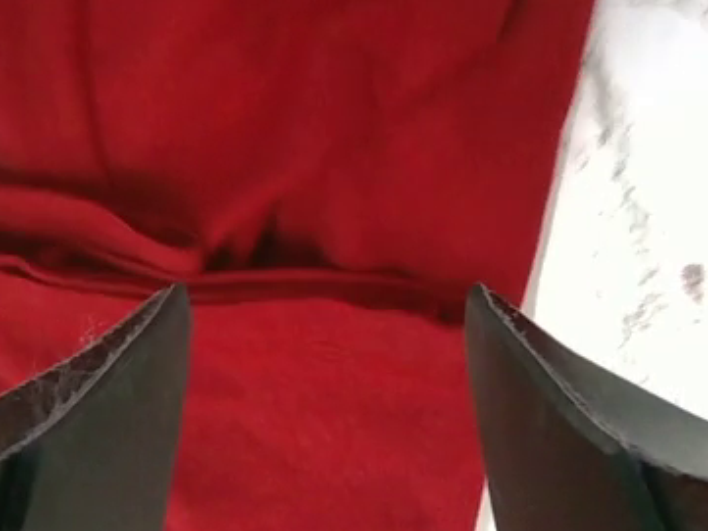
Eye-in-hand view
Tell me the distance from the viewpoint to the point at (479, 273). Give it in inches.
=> 9.2 inches.
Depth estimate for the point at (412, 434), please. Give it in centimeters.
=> 26.7 centimeters.
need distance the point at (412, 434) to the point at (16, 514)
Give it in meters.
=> 0.206 meters.
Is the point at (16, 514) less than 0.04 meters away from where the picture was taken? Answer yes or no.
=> No.
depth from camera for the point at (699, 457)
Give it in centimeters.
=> 7.3 centimeters.
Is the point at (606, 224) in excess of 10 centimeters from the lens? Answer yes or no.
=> Yes.
